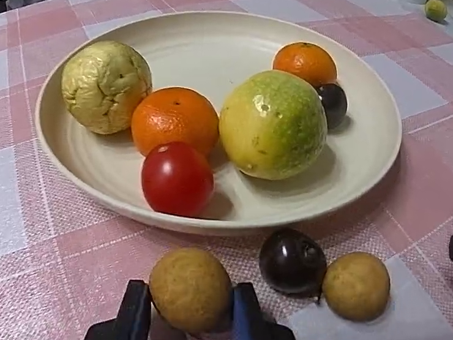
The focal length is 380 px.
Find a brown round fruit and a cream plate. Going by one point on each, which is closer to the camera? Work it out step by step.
Brown round fruit: at (191, 295), depth ≈ 12.9 cm
Cream plate: at (219, 41), depth ≈ 31.6 cm
Comparison: 12.9 < 31.6
Answer: brown round fruit
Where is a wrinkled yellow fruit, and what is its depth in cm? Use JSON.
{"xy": [107, 87], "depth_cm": 19.9}
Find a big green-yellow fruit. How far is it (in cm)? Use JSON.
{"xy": [272, 125], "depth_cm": 17.6}
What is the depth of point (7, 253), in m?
0.18
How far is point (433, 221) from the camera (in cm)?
19.9
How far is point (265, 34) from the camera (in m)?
0.31
